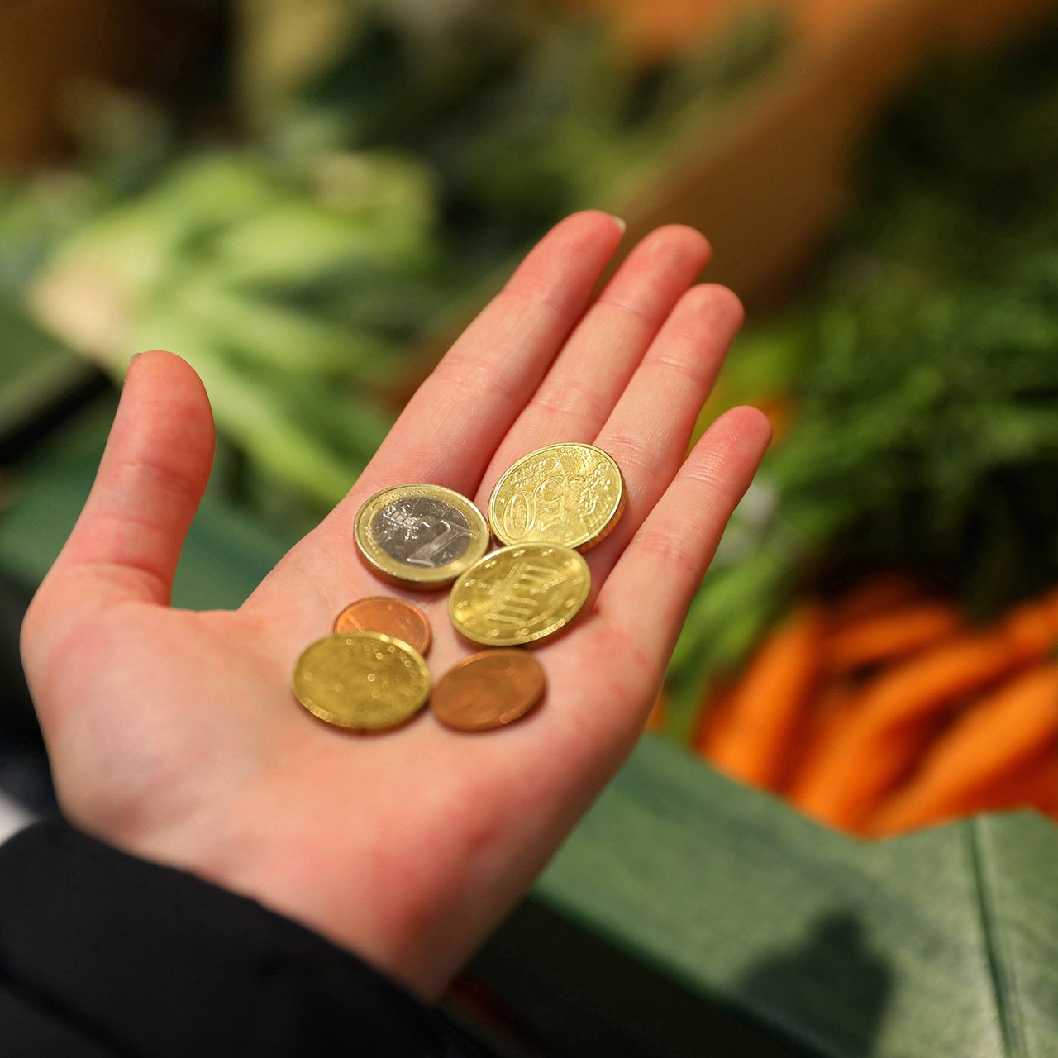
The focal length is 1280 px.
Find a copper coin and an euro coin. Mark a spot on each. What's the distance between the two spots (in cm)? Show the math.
Copper coin: at (488, 690), depth ≈ 20.2 cm
Euro coin: at (520, 595), depth ≈ 21.4 cm
Gap in the image plane ≈ 1.5 cm
Depth gap = 21.4 − 20.2 = 1.2 cm
Straight-line distance = √(gap in the image plane² + depth gap²) = √(1.5² + 1.2²) = 1.9 cm
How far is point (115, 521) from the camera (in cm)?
20.4
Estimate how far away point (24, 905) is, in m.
0.18
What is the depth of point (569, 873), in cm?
23.8
